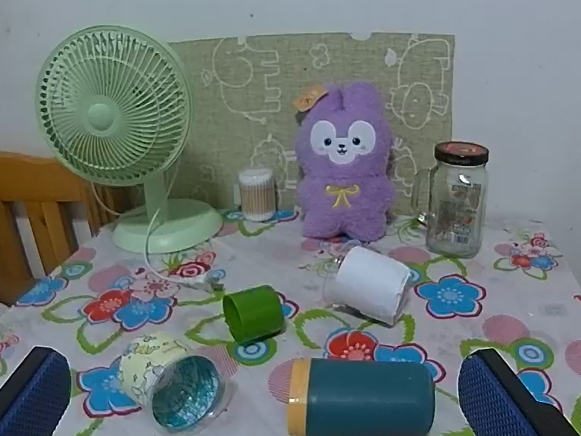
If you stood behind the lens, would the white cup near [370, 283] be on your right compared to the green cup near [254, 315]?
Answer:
yes
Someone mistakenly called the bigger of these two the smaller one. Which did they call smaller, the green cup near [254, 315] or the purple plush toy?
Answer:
the purple plush toy
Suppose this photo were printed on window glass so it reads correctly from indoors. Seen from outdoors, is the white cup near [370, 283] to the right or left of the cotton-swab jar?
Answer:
left
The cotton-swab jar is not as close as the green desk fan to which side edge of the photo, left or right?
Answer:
left
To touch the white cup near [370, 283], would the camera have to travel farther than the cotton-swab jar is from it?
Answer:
no
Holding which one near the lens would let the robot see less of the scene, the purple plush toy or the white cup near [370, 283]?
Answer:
the purple plush toy
